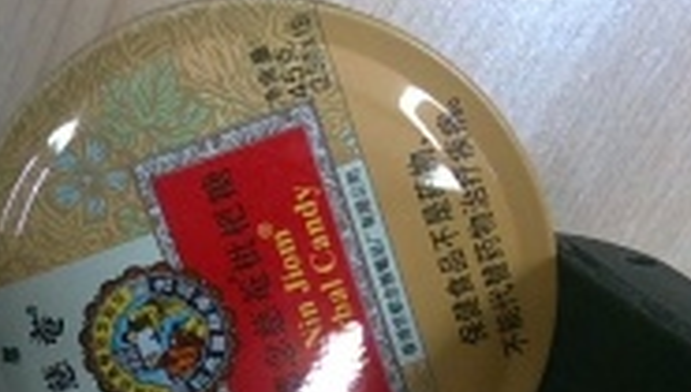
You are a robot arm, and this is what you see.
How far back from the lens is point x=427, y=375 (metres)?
I'd estimate 0.091m.

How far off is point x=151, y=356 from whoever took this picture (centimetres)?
The depth is 8.5cm.

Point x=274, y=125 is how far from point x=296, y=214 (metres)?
Close to 0.010m.

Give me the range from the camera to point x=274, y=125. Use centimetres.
Somewhere near 8.3cm.

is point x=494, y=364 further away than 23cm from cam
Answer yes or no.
no

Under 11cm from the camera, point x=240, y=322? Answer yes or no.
yes

